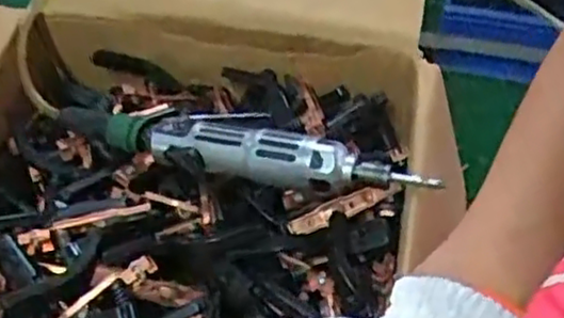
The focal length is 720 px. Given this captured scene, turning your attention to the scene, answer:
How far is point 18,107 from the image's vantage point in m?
0.629

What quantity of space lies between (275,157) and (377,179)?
74mm

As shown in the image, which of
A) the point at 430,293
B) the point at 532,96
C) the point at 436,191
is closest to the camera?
the point at 430,293

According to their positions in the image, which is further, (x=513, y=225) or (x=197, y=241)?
(x=197, y=241)

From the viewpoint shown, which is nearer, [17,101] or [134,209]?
[134,209]

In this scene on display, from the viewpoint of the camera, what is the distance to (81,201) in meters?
0.557

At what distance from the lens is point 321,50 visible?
621 millimetres

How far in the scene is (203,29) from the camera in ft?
2.066

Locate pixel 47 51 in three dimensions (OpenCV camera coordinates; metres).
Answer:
(-0.201, -0.092, 0.640)

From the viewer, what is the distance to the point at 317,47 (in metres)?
0.620

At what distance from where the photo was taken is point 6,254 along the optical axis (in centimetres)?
54.8

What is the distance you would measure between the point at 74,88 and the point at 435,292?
44.0 centimetres

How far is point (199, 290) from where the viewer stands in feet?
1.798

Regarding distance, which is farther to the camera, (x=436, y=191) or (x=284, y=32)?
(x=284, y=32)

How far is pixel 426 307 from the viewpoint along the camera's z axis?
0.286 metres

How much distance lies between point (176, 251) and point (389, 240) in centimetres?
15.7

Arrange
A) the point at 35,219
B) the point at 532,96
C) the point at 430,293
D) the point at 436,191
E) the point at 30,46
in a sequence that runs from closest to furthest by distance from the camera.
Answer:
the point at 430,293 < the point at 532,96 < the point at 436,191 < the point at 35,219 < the point at 30,46

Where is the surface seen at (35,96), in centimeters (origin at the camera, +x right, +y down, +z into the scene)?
(-20.7, -5.3, 62.8)

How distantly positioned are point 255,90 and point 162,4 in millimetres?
106

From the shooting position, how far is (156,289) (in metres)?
0.538

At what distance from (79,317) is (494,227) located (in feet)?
1.045

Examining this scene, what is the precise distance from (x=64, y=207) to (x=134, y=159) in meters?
0.064

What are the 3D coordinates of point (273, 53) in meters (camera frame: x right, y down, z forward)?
(-0.007, -0.092, 0.637)
